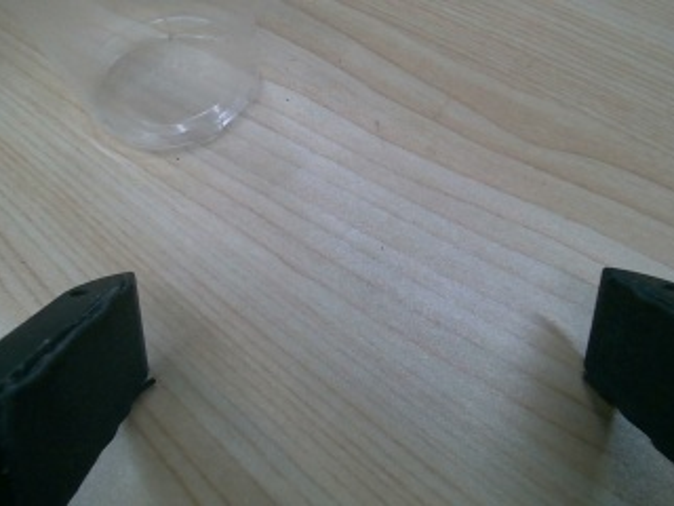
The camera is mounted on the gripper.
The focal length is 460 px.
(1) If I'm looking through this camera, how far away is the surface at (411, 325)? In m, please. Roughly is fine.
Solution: roughly 0.10 metres
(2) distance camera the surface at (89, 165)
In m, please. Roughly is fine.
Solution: roughly 0.12 metres
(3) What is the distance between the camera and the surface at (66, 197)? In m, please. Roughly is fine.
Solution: roughly 0.11 metres
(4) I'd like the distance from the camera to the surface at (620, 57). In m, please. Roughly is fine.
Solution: roughly 0.14 metres
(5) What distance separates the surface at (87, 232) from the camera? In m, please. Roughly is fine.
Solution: roughly 0.11 metres
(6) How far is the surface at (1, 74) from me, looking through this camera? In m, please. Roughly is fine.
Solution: roughly 0.13 metres
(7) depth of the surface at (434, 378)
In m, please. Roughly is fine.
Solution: roughly 0.10 metres
